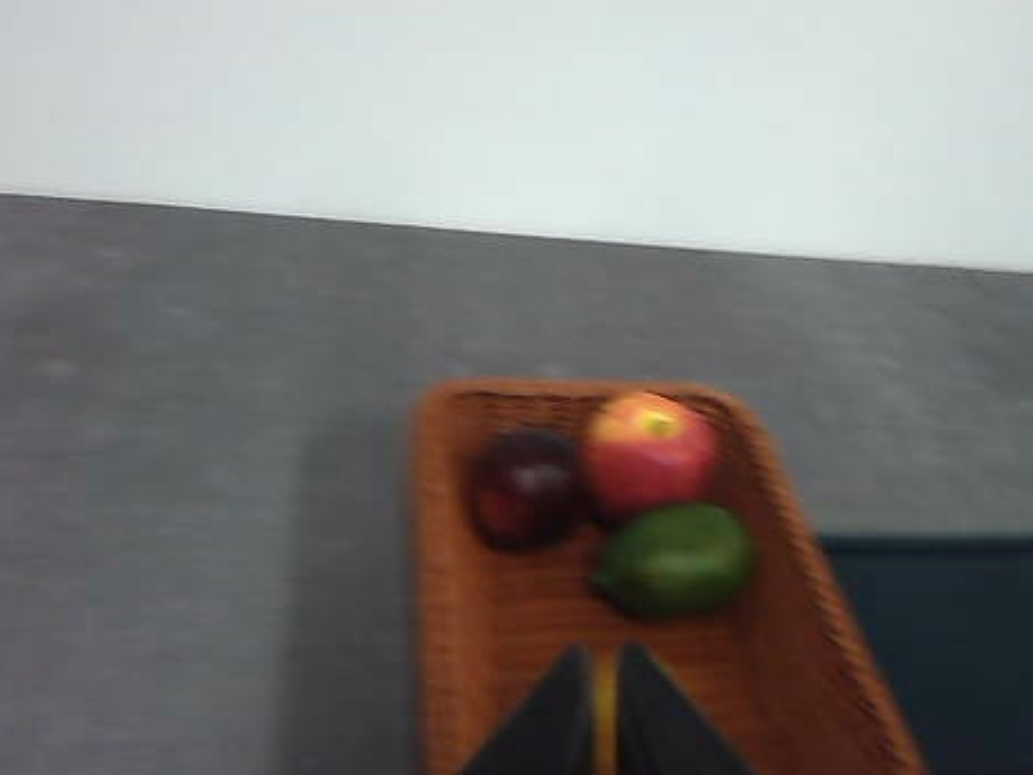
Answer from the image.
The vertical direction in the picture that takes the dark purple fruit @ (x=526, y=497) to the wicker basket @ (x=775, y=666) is down.
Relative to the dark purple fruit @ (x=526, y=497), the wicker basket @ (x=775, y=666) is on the right in the image.
